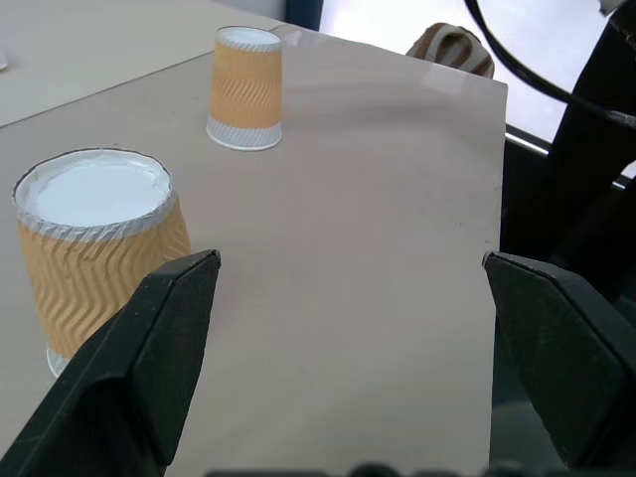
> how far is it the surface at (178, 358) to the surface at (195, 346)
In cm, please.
1.0
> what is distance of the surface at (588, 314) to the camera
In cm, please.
6.7
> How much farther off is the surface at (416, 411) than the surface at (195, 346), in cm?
9.9
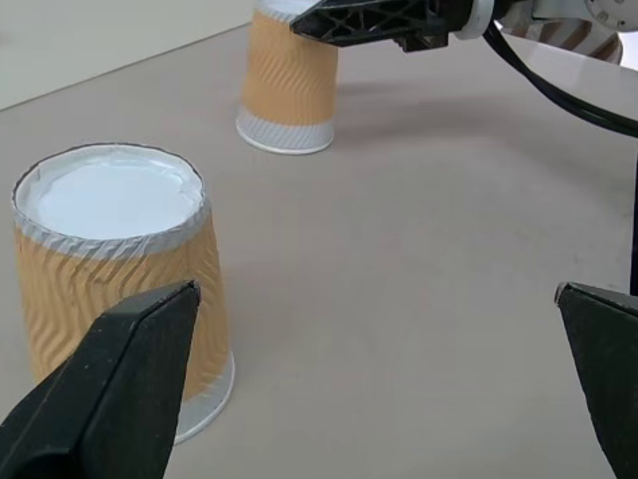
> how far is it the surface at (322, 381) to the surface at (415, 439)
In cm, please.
4.2
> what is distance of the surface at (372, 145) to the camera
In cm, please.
37.9
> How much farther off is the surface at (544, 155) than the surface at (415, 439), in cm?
21.1
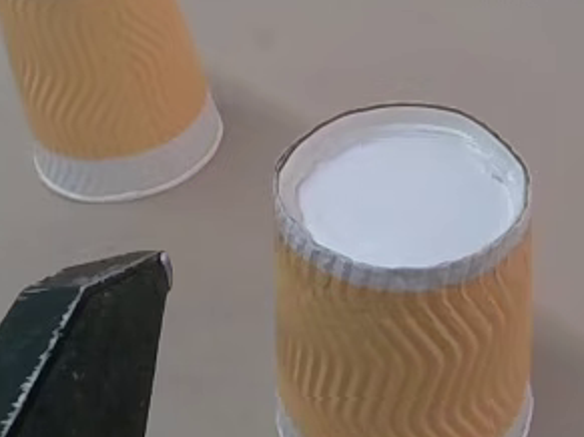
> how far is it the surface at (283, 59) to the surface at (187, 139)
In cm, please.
8.1
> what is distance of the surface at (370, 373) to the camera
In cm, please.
17.4
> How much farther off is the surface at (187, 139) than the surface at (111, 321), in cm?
21.9
